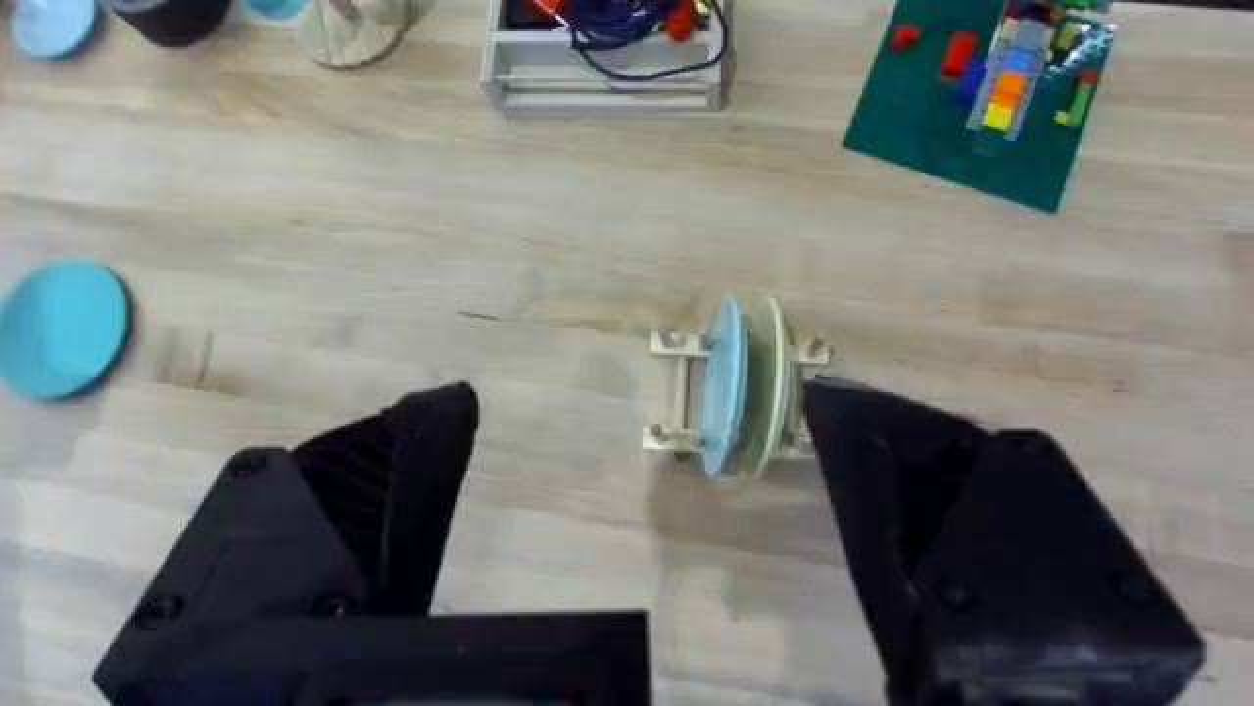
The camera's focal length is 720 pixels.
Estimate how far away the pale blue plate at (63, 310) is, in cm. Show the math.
Real span ~ 11.4 cm
Edge pixels: (64, 261), (64, 395)
Span in the image = 395 - 261 = 134 px
Depth = focal length * real span / span in the image = 720 * 11.4 / 134 = 61.3 cm
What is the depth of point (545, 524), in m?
0.511
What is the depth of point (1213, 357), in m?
0.488
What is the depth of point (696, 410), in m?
0.512
